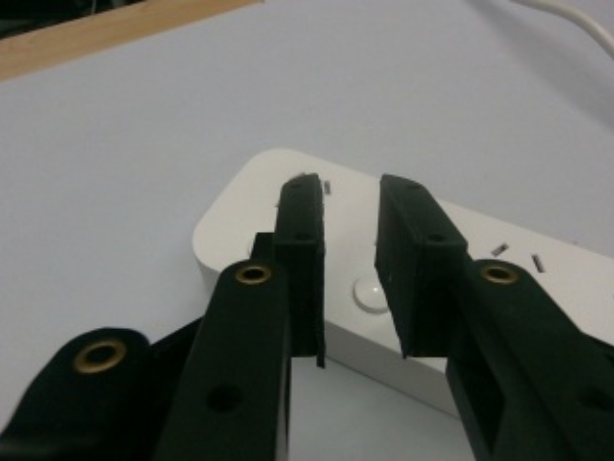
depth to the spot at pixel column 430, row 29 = 0.304 meters
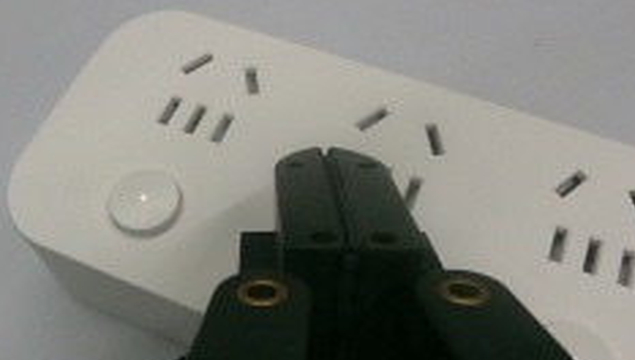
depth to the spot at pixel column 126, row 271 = 0.112 meters
